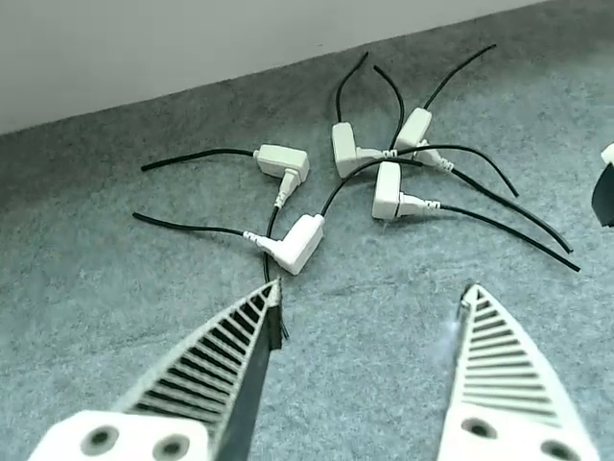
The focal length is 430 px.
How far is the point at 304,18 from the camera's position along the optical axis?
47.7cm

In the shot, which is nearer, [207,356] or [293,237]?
[207,356]

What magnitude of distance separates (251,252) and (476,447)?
0.347 metres

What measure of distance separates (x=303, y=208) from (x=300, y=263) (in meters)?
0.065

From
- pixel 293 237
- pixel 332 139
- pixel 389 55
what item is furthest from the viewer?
pixel 389 55

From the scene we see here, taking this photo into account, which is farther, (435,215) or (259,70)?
(259,70)

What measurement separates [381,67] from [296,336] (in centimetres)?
32.3

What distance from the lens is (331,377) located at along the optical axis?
34.7 centimetres

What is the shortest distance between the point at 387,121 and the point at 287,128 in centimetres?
10.8

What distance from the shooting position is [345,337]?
361mm

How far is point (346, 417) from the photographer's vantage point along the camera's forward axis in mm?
332

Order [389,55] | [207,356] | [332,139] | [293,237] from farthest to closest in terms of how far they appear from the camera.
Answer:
[389,55]
[332,139]
[293,237]
[207,356]

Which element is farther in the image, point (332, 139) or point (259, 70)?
point (259, 70)

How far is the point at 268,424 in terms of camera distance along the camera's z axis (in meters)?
0.336

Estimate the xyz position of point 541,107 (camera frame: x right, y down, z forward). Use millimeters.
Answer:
(244, -129, 452)

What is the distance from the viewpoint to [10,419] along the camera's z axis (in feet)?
1.172

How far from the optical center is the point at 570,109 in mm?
447

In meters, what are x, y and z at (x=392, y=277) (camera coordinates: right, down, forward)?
(0.076, 0.040, 0.381)

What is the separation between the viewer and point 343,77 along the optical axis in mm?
501

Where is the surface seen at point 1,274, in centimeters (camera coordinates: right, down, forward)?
(-29.9, 4.2, 42.5)

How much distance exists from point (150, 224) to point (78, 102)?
7.65 inches

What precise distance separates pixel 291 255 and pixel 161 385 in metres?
0.283

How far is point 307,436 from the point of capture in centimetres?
32.9
